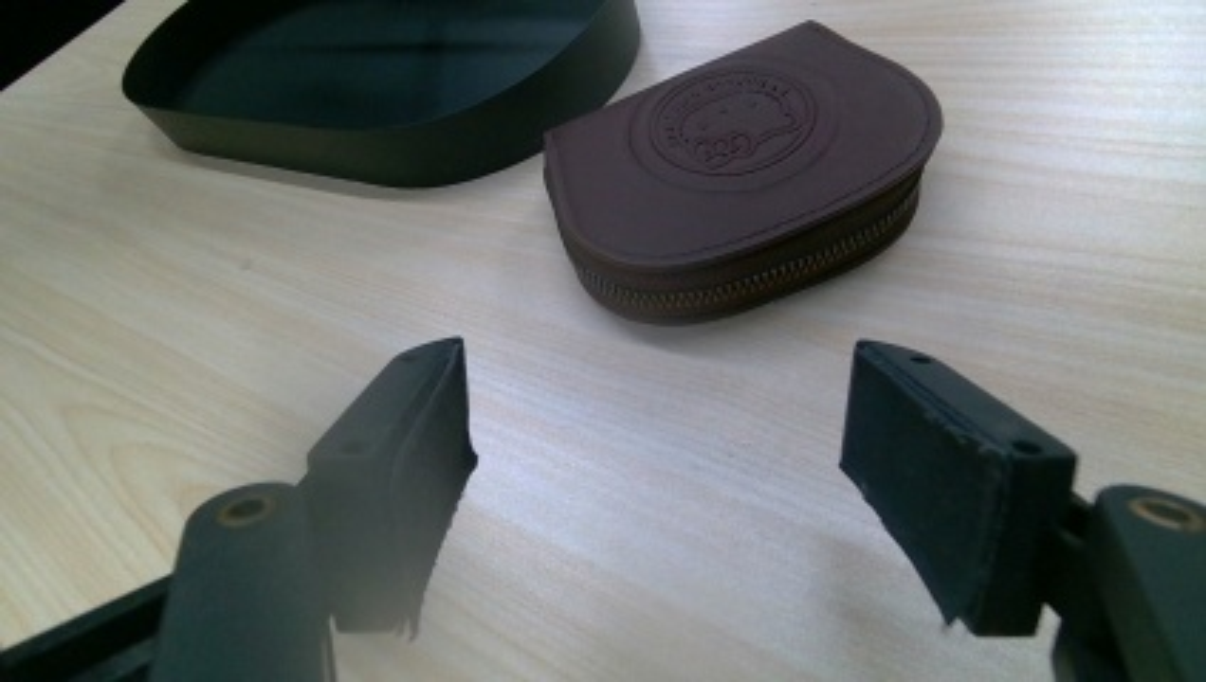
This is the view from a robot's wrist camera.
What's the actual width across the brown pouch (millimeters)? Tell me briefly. Around 107 mm across.
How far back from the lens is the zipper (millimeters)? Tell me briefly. Looks like 164 mm.
